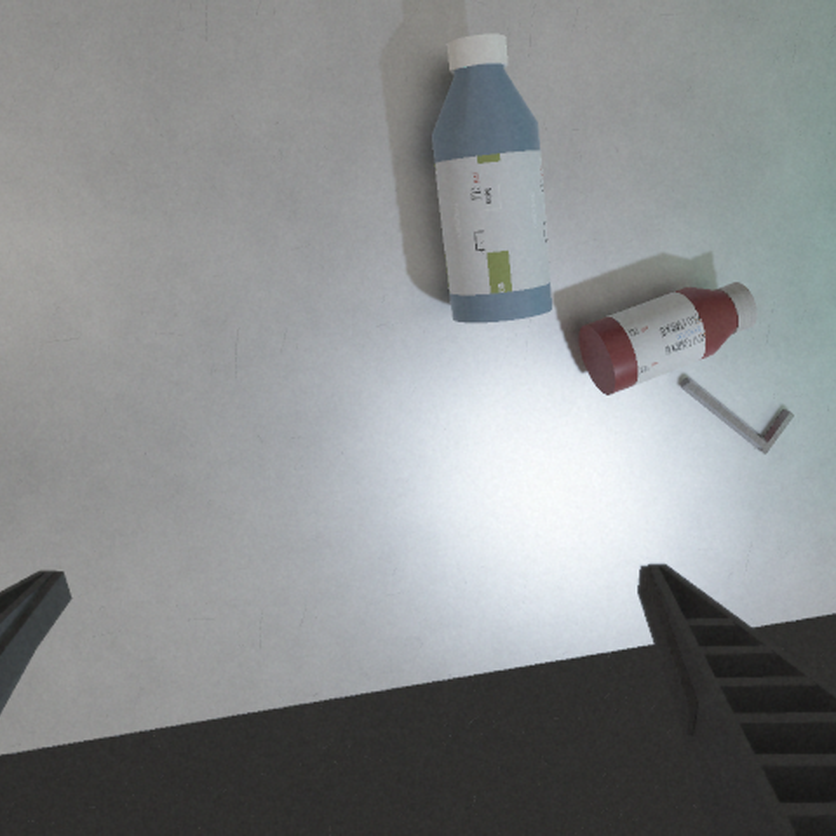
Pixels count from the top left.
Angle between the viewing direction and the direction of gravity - 19 degrees
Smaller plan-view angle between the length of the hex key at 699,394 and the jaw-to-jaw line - 37 degrees
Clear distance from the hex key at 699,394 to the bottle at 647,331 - 21 mm
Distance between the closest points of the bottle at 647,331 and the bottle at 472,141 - 30 mm
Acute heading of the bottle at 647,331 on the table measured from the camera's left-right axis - 18 degrees
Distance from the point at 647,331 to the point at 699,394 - 84 mm
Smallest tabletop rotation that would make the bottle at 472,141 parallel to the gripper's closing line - 84 degrees
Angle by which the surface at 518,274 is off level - 4 degrees
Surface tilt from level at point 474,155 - 31 degrees
